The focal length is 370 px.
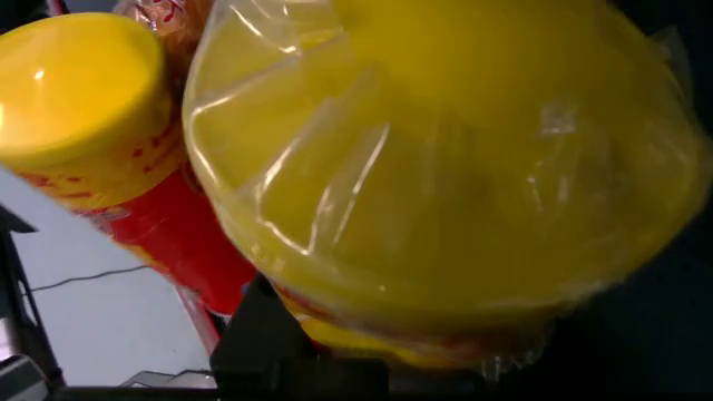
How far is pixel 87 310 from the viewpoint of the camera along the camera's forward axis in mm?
1253

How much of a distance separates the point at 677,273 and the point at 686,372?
6.8cm

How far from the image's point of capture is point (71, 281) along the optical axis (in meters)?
1.304

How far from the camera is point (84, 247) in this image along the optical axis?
1.353 meters

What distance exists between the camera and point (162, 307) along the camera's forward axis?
1.238 m

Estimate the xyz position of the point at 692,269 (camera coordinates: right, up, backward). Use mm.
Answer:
(233, -44, -254)

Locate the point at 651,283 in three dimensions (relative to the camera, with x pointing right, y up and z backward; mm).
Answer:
(226, -60, -280)

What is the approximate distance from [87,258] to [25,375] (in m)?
1.121

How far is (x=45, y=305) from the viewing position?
4.208ft

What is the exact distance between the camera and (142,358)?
117.4cm

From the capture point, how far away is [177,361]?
1162mm

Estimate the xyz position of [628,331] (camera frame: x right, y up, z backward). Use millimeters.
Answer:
(202, -94, -272)

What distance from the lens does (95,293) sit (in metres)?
1.275

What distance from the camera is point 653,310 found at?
27.6cm
